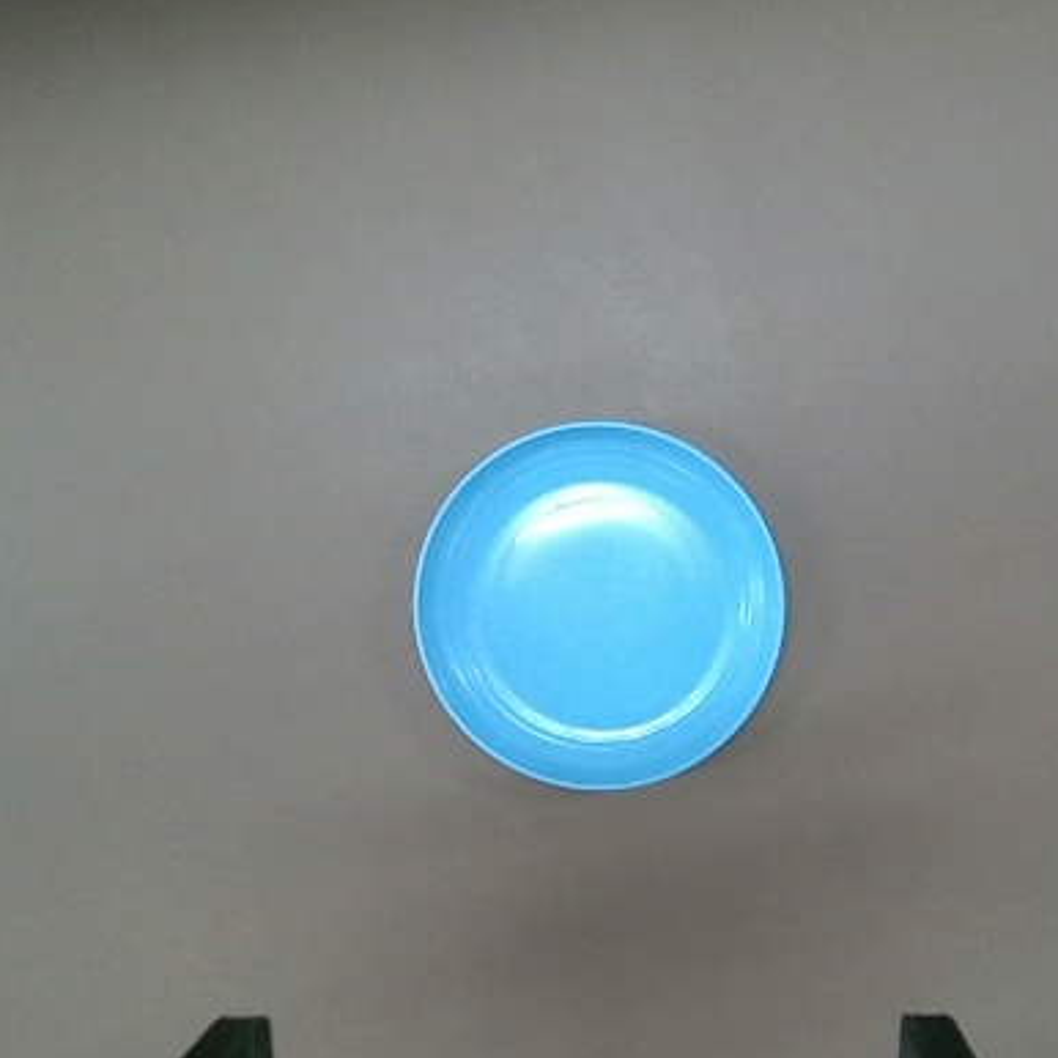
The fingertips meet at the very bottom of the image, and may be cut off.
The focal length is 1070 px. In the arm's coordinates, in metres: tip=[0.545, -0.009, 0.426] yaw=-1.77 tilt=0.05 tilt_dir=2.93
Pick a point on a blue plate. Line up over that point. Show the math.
Blue plate: at (601, 596)
Spot straight below the gripper: (637, 639)
Gap right in the picture ≈ -0.019 m
Gap up in the picture ≈ 0.025 m
Picture right, in the arm's axes = (cos(yaw), sin(yaw)) = (cos(-1.77), sin(-1.77)) = (-0.198, -0.980)
Picture up, in the arm's axes = (-sin(yaw), cos(yaw)) = (0.980, -0.198)
Move = gap right × picture right + gap up × picture up = -0.019 × (-0.198, -0.980) + 0.025 × (0.980, -0.198) = (0.028, 0.014) m
Goal = tip + move = (0.545, -0.009) + (0.028, 0.014) = (0.573, 0.005) m
Distance to move = √(0.028² + 0.014²) = 0.031 m
Lined up to begin with (within 0.02 m)? 0.031 ≥ 0.02, so no
